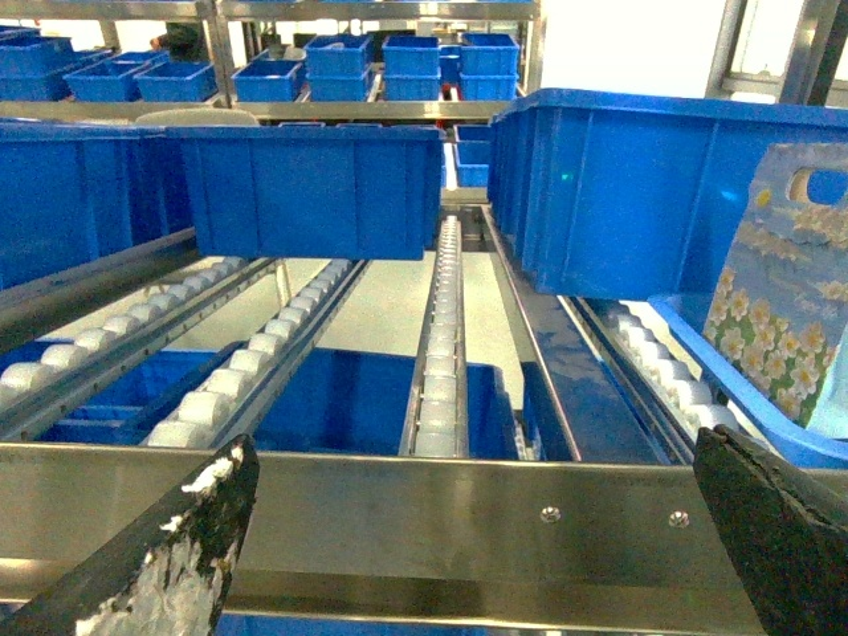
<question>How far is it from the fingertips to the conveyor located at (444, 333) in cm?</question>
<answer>Approximately 36.7cm.</answer>
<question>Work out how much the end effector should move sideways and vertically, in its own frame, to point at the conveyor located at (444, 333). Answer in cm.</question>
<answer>0.2cm right, 17.0cm down.</answer>
